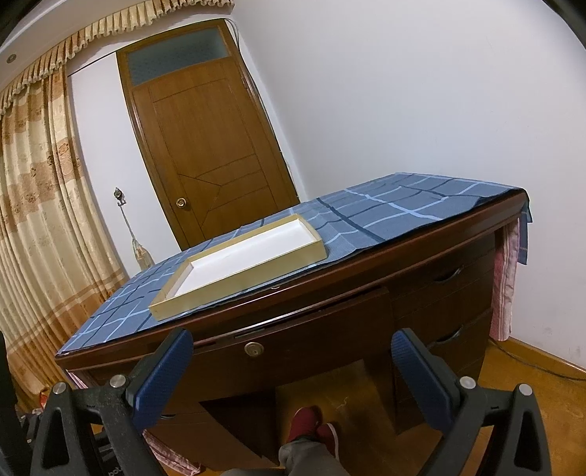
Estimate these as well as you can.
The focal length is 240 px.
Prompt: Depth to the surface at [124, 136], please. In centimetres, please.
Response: 124.8 centimetres.

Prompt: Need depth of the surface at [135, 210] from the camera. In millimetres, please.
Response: 1356 millimetres.

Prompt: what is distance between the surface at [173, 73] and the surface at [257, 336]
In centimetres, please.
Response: 187.4 centimetres.

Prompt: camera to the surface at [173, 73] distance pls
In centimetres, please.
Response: 131.8 centimetres.

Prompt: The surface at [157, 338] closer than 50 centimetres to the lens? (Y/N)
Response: Y.

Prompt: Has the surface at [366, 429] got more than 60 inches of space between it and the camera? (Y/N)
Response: N.

